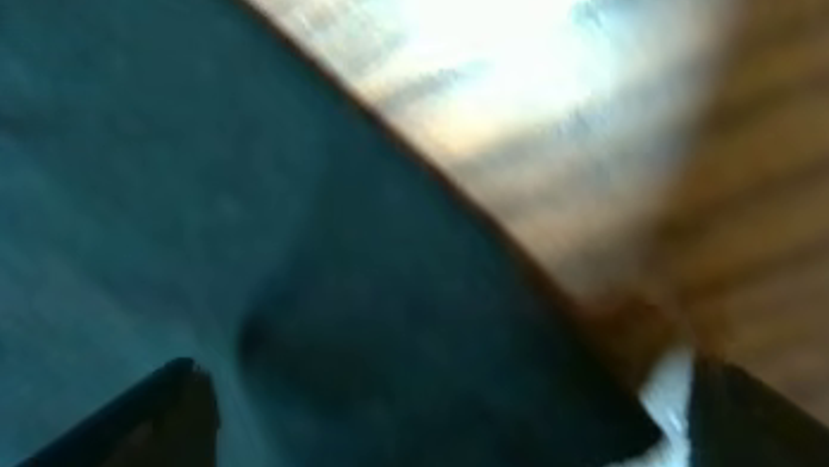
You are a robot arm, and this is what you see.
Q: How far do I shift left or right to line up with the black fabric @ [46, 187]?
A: I'd say 6.0cm to the left.
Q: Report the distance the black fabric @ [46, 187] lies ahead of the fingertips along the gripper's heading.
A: It's 2.7cm.
